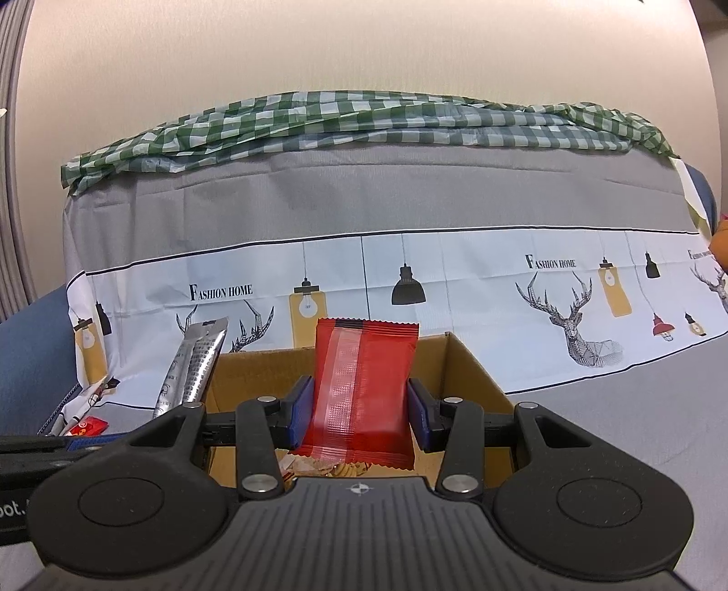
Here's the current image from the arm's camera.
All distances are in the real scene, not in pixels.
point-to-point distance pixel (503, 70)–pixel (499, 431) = 90 centimetres.
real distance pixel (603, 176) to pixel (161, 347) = 101 centimetres.
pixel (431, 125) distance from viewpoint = 56 centimetres.
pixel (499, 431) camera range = 9 centimetres.
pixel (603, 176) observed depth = 61 centimetres.
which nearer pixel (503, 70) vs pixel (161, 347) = Pixel (161, 347).
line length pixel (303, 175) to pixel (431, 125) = 25 centimetres.
